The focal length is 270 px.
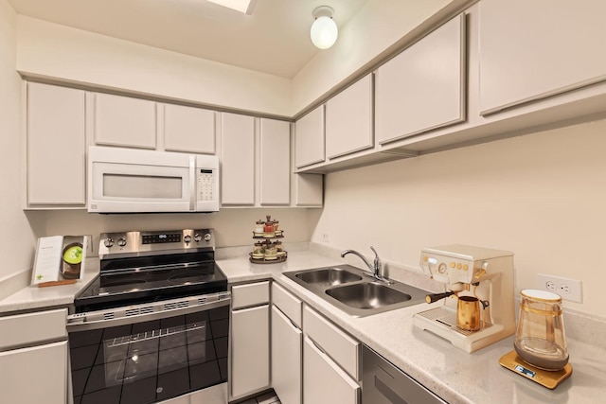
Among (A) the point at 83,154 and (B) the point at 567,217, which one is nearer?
(B) the point at 567,217

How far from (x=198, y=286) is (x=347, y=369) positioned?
39.8 inches

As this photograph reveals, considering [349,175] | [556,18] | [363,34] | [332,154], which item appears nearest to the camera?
[556,18]

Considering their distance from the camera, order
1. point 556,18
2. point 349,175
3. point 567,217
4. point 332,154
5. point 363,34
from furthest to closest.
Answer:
point 349,175, point 332,154, point 363,34, point 567,217, point 556,18

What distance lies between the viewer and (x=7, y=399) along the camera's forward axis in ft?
4.30

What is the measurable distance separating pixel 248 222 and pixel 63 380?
1.52 m

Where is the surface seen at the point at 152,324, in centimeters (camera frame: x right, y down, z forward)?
(-85, 69, 151)

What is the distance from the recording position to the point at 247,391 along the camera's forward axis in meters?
1.80

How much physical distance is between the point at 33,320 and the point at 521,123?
2376 mm

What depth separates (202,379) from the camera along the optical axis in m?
1.66

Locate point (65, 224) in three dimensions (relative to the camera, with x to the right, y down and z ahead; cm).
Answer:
(-170, 16, 192)

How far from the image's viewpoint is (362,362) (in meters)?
1.04

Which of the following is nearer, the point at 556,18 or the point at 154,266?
the point at 556,18

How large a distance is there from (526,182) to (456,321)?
0.63 m

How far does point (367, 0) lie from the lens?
1.48 m

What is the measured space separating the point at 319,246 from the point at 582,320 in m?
1.77

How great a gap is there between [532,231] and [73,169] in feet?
8.18

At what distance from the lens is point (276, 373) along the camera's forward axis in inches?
70.7

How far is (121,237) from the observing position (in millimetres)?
1988

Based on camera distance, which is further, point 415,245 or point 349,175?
point 349,175

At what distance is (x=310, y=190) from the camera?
2.44 metres

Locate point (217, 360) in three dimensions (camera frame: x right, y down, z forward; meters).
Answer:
(-0.54, 1.00, 1.69)

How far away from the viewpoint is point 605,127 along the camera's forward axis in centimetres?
88
